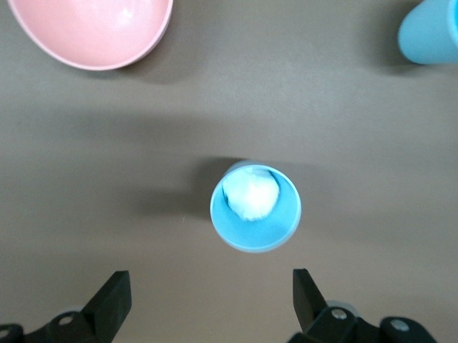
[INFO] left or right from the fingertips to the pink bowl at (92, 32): Left.
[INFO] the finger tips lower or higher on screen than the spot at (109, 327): Higher.
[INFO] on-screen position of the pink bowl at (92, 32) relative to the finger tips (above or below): Above.
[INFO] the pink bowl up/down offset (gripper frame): 7.1 inches up.
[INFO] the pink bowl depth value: 10.3 inches.
